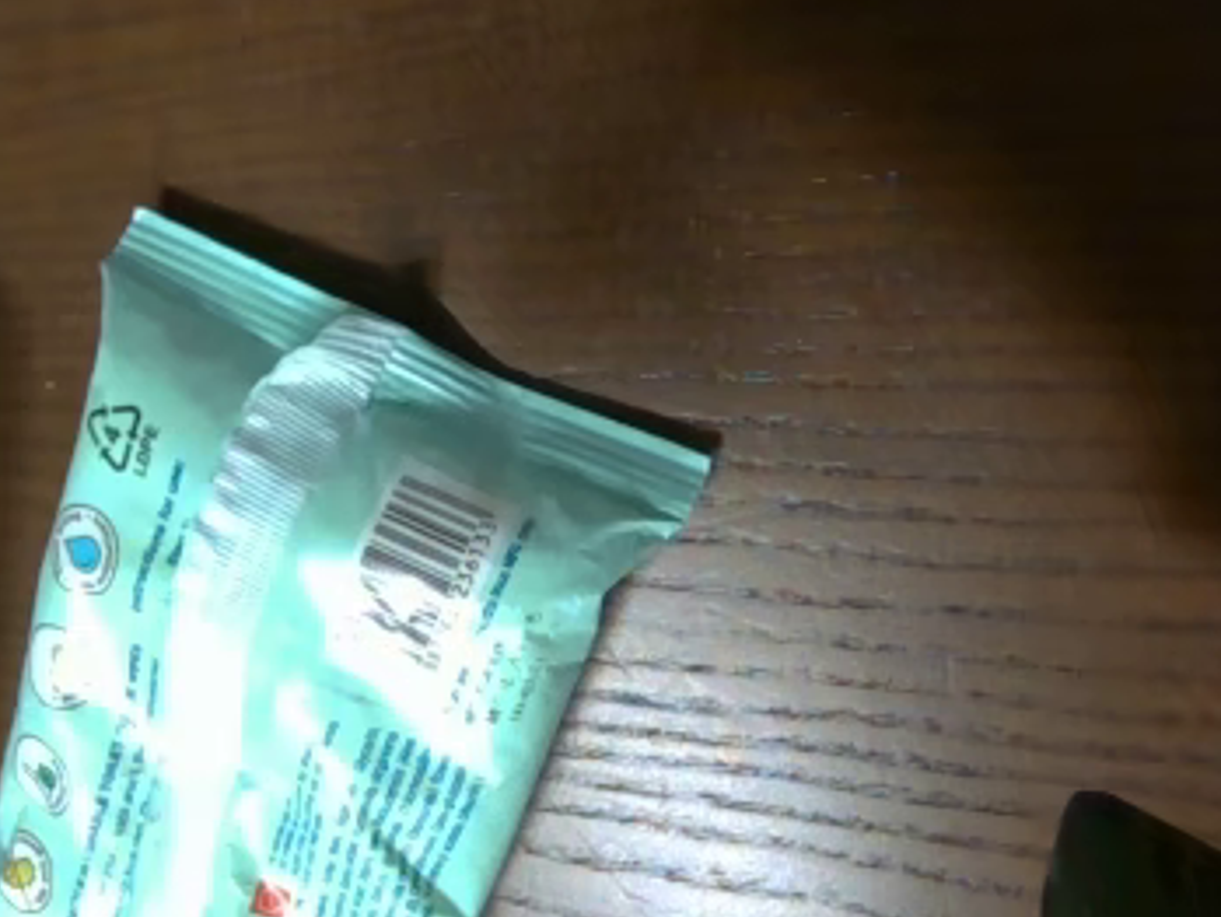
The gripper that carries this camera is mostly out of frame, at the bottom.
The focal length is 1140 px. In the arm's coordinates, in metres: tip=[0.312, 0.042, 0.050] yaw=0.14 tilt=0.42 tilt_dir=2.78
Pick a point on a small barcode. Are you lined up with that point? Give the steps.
Small barcode: pixel (432, 537)
Going straight down, the gripper lands at: (630, 652)
Error right in the picture: about -0.022 m
Error up in the picture: about 0.018 m
Picture right, in the arm's axes = (cos(yaw), sin(yaw)) = (cos(0.14), sin(0.14)) = (0.990, 0.140)
Picture up, in the arm's axes = (-sin(yaw), cos(yaw)) = (-0.140, 0.990)
Move = error right * picture right + error up * picture up = -0.022 * (0.990, 0.140) + 0.018 * (-0.140, 0.990) = (-0.024, 0.015) m
Target = tip + move = (0.312, 0.042) + (-0.024, 0.015) = (0.288, 0.057) m
Distance to move = sqrt((-0.024)^2 + 0.015^2) = 0.028 m
Lined up (within 0.02 m)? 0.028 >= 0.02, so no
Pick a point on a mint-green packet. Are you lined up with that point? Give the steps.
Mint-green packet: pixel (351, 530)
Going straight down, the gripper lands at: (630, 652)
Error right in the picture: about -0.032 m
Error up in the picture: about 0.018 m
Picture right, in the arm's axes = (cos(yaw), sin(yaw)) = (cos(0.14), sin(0.14)) = (0.990, 0.140)
Picture up, in the arm's axes = (-sin(yaw), cos(yaw)) = (-0.140, 0.990)
Move = error right * picture right + error up * picture up = -0.032 * (0.990, 0.140) + 0.018 * (-0.140, 0.990) = (-0.034, 0.013) m
Target = tip + move = (0.312, 0.042) + (-0.034, 0.013) = (0.278, 0.055) m
Distance to move = sqrt((-0.034)^2 + 0.013^2) = 0.036 m
Lined up (within 0.02 m)? 0.036 >= 0.02, so no
